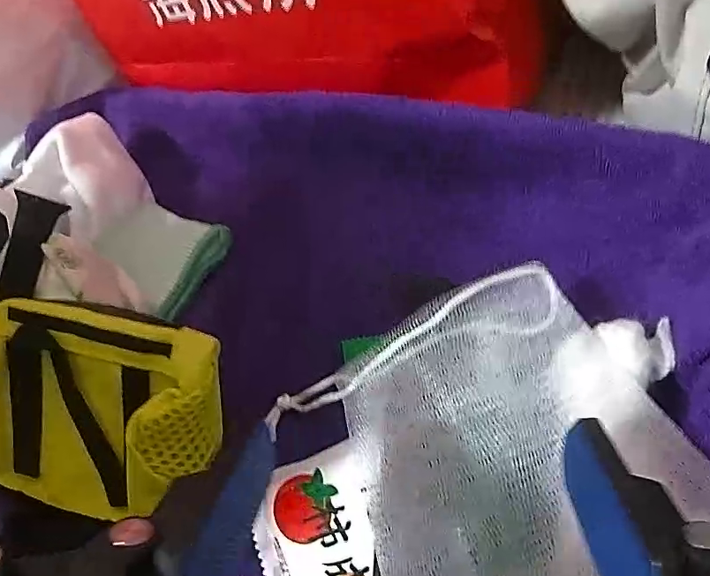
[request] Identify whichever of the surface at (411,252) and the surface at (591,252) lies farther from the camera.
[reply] The surface at (411,252)
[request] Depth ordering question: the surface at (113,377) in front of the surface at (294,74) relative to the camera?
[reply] Yes
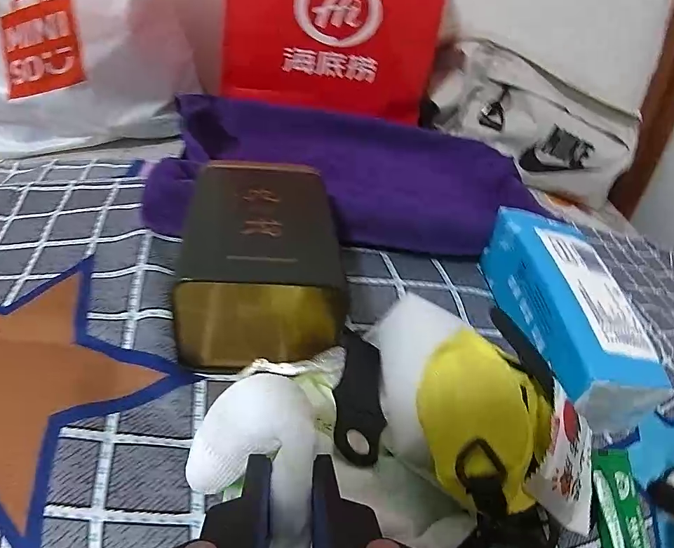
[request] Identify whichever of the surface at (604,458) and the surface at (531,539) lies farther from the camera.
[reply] The surface at (604,458)
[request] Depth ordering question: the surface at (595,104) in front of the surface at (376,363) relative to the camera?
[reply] No
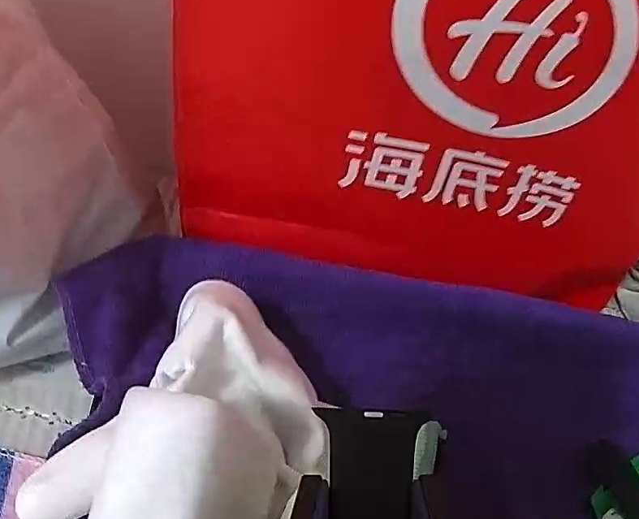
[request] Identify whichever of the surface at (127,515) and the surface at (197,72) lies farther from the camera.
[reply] The surface at (197,72)
